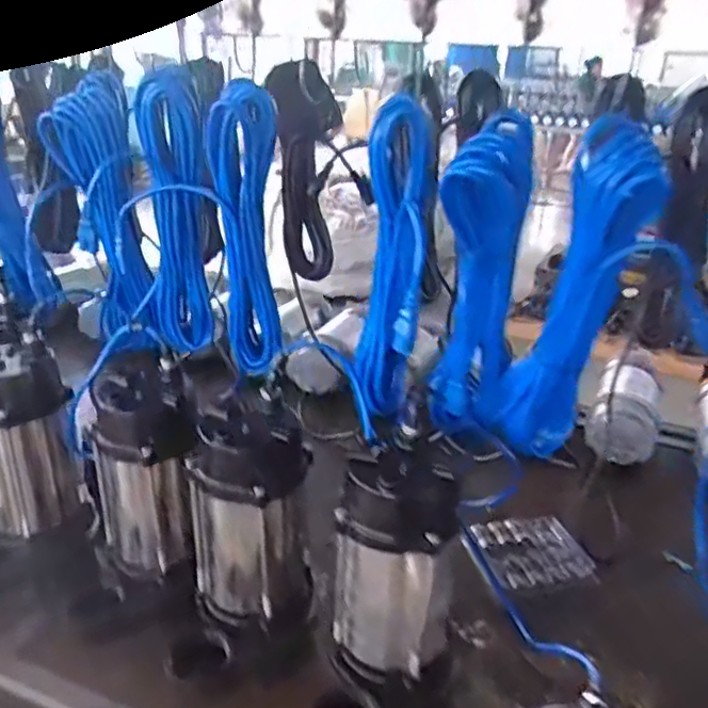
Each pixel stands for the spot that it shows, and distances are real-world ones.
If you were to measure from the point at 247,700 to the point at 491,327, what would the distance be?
50.5cm

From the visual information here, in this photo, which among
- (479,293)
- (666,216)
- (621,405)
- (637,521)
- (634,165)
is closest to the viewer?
(634,165)

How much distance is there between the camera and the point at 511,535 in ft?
3.559

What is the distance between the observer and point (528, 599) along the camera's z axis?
966 millimetres

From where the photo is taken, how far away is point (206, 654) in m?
0.773

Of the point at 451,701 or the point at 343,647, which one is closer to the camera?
the point at 343,647

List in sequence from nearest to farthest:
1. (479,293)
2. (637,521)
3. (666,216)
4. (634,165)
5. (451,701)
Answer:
(634,165) < (479,293) < (451,701) < (666,216) < (637,521)

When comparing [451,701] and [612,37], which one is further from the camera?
[451,701]

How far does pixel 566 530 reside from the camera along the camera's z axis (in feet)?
3.569

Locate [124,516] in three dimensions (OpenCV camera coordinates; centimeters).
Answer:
(-29.0, 20.6, 84.8)

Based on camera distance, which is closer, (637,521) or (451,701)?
(451,701)

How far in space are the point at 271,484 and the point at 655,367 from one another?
3.304ft

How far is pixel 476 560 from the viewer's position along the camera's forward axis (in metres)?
1.002

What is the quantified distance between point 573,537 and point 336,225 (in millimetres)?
1015

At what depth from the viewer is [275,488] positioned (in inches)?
29.55

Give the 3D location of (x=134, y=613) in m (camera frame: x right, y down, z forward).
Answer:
(-0.254, 0.301, 0.778)

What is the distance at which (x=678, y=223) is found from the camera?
0.990m

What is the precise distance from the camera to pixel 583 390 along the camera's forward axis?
141.7cm

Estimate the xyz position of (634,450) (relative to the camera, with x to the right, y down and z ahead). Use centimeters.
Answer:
(53.4, 18.3, 127.6)

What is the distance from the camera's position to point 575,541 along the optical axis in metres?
1.066

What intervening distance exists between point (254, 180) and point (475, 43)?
0.922 ft

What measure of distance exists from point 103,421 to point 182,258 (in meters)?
0.241

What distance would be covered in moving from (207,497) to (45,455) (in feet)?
0.928
